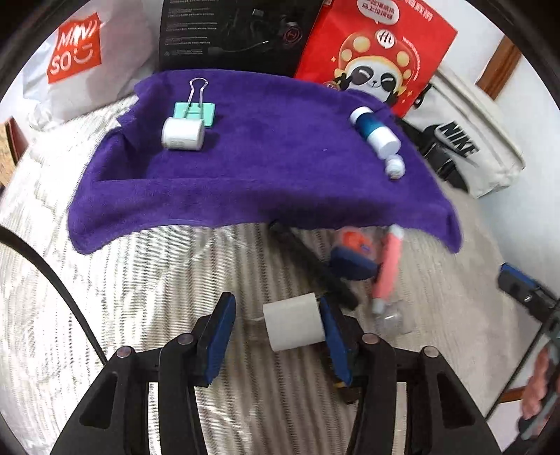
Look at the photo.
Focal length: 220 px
Input: If the robot collected items in top-down order as shown in the photo, which of the white cylinder near (294,324) or the teal binder clip would be collected later?
Output: The white cylinder
Input: If the rule is 'grab the white cylinder near (294,324) unless it is farther from the camera than the teal binder clip', should the white cylinder near (294,324) be grabbed?
Output: Yes
Input: If you crop this photo a little at a time from the top edge, which of the teal binder clip or the white cylinder near (294,324) gets cut off first?
Output: The teal binder clip
Input: Pushing the white cylinder near (294,324) in a straight line until it touches the teal binder clip: which way does the white cylinder near (294,324) travel in the camera's view, left or right?
Output: Left
Input: If the teal binder clip is struck on the side facing away from the white cylinder near (294,324), which way does it get knocked from the camera's view, right or left?
Output: Right
